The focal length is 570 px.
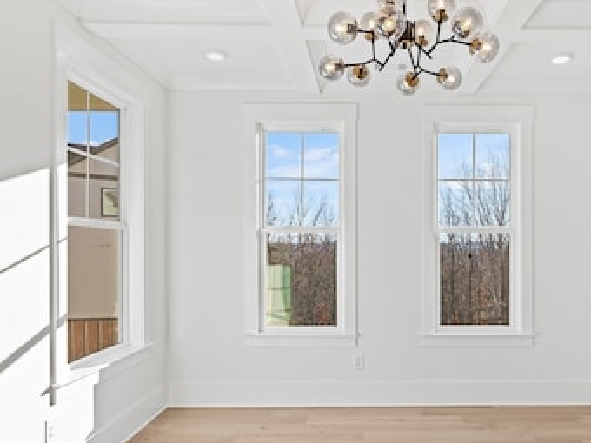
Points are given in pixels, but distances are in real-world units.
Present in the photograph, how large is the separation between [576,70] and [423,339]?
2.35m

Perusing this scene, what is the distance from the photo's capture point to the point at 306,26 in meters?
3.26

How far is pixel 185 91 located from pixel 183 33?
134cm

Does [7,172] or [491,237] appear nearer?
[7,172]

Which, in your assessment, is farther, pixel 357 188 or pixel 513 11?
pixel 357 188

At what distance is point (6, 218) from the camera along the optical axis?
8.65 ft

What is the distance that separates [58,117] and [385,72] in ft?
7.33

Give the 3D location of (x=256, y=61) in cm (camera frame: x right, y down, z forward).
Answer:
(-25, -111, 411)

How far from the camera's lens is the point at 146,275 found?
4.21 m

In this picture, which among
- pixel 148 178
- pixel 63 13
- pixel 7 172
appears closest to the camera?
pixel 7 172

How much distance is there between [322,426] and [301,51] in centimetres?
251

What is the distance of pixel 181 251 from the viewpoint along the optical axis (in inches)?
182

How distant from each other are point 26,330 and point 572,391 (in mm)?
3771

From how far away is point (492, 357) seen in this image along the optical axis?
14.1 ft

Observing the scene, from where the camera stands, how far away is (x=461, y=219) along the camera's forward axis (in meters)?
4.48

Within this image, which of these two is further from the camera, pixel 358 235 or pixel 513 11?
pixel 358 235

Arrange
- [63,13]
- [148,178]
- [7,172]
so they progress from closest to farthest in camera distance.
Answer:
1. [7,172]
2. [63,13]
3. [148,178]

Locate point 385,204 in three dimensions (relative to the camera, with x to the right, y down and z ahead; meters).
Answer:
(0.72, -0.13, 4.46)

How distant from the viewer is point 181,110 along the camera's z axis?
4.68 m

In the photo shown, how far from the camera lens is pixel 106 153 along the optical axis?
395 cm

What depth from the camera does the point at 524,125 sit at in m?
4.36

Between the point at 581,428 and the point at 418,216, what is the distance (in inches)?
76.5

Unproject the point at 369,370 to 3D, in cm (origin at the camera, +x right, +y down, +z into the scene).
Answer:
(59, 119, 442)
